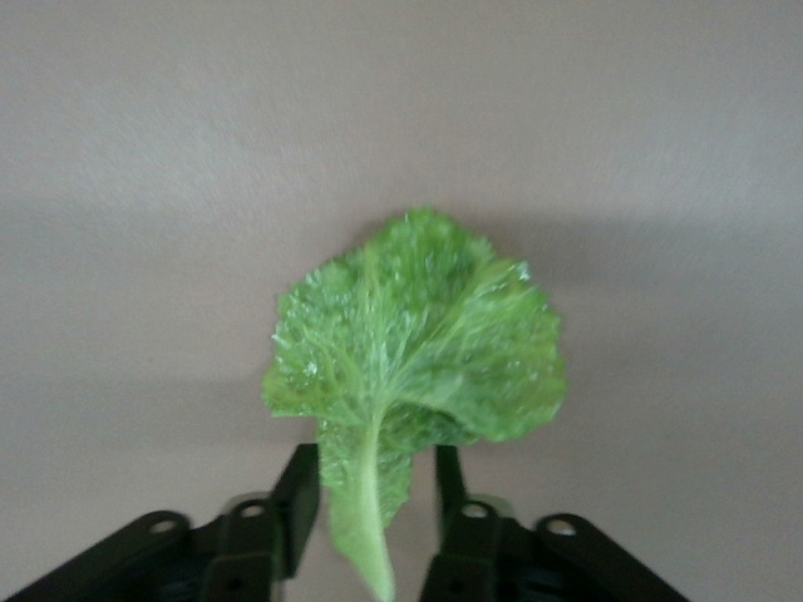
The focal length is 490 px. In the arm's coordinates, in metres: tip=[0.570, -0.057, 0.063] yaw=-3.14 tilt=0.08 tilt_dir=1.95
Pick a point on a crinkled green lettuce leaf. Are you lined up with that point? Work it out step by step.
Crinkled green lettuce leaf: at (408, 353)
Going straight down, the gripper lands at: (378, 434)
Offset right in the picture ≈ 0.014 m
Offset up in the picture ≈ 0.036 m
Picture right, in the arm's axes = (cos(yaw), sin(yaw)) = (cos(-3.14), sin(-3.14)) = (-1.000, -0.002)
Picture up, in the arm's axes = (-sin(yaw), cos(yaw)) = (0.002, -1.000)
Move = offset right × picture right + offset up × picture up = 0.014 × (-1.000, -0.002) + 0.036 × (0.002, -1.000) = (-0.014, -0.036) m
Target = tip + move = (0.570, -0.057) + (-0.014, -0.036) = (0.556, -0.093) m
Length of the move = √((-0.014)² + (-0.036)²) = 0.039 m
Lined up (within 0.02 m)? 0.039 ≥ 0.02, so no
